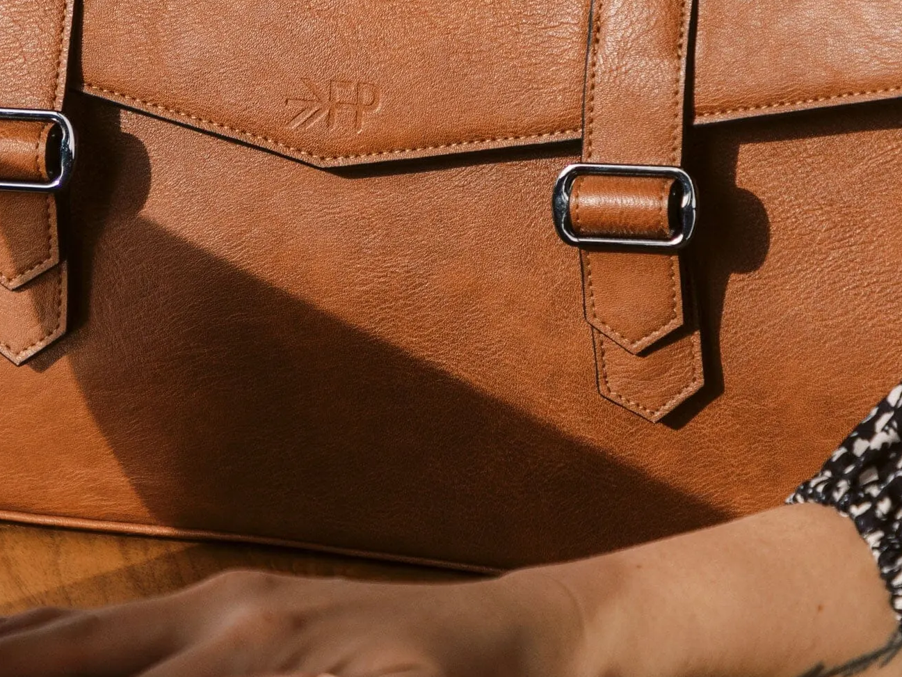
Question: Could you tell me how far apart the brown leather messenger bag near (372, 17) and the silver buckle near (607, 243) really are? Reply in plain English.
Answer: Between the brown leather messenger bag near (372, 17) and the silver buckle near (607, 243), the distance is 9.2 cm.

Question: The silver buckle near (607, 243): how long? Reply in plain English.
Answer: Physically, the silver buckle near (607, 243) is about 4.0 cm in length.

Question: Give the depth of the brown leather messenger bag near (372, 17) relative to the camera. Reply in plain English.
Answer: The brown leather messenger bag near (372, 17) sits 102.2 cm from the camera.

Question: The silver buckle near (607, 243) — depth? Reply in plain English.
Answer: In camera coordinates, the silver buckle near (607, 243) has a depth of 100.9 cm.

